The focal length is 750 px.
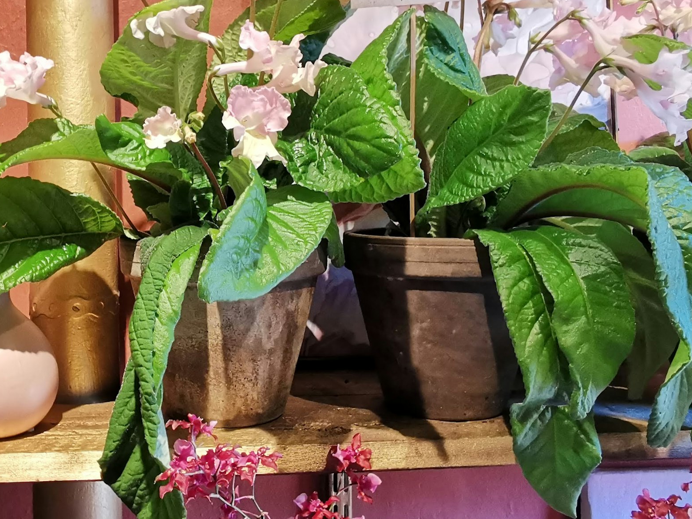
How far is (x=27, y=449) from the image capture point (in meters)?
0.64

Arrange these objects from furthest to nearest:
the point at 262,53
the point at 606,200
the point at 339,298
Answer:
the point at 339,298 > the point at 606,200 > the point at 262,53

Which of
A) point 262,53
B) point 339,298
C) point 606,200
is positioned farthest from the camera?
point 339,298

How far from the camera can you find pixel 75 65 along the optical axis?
0.77m

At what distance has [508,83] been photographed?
0.77m

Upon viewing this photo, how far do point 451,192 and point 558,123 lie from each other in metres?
0.14

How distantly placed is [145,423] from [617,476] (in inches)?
30.7

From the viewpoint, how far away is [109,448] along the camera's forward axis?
0.54 metres

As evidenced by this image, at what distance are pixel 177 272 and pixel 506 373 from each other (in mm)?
324

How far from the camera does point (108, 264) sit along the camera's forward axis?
0.77 metres

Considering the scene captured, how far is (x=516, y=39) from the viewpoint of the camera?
2.75 feet

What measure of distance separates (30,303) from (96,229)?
0.21 meters

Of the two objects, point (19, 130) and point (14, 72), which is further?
point (19, 130)

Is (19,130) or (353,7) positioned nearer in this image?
(353,7)

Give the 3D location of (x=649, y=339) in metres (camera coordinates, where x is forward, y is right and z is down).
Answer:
(0.68, 0.24, 0.06)

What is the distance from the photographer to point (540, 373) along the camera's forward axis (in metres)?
0.60

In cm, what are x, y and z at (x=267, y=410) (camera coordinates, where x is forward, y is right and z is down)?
(67, -8, 13)

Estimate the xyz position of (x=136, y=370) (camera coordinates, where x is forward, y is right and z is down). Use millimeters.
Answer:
(536, -156, 81)

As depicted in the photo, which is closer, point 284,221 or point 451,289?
point 284,221

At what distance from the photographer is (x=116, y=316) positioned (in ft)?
2.56

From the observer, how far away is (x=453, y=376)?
2.28ft

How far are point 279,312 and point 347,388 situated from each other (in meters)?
0.21

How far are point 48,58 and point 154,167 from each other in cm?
25
